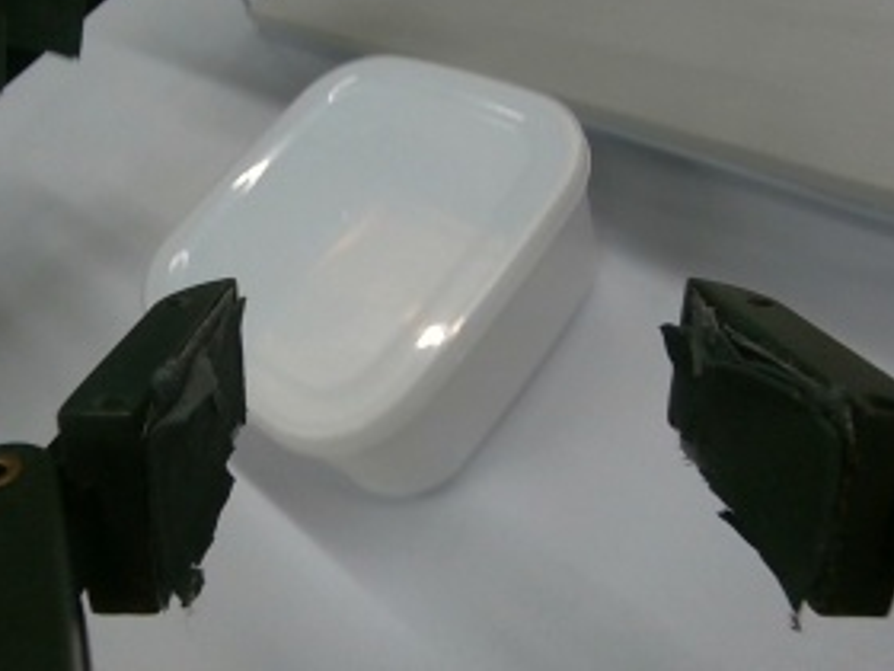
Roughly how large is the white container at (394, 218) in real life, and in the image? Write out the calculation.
Physical span ≈ 12.3 cm
Opposite edges: (253, 419), (545, 101)
Apparent span = √((545 - 253)² + (419 - 101)²) = 432 px
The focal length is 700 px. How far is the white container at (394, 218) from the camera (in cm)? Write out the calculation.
Distance = focal length × physical span / apparent span = 700 × 12.3 / 432 = 19.9 cm
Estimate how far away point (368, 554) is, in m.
0.216
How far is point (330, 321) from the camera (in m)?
0.187
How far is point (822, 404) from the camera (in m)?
0.065
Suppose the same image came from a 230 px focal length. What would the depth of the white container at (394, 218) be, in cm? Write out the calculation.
Distance = focal length × physical span / apparent span = 230 × 12.3 / 432 = 6.5 cm
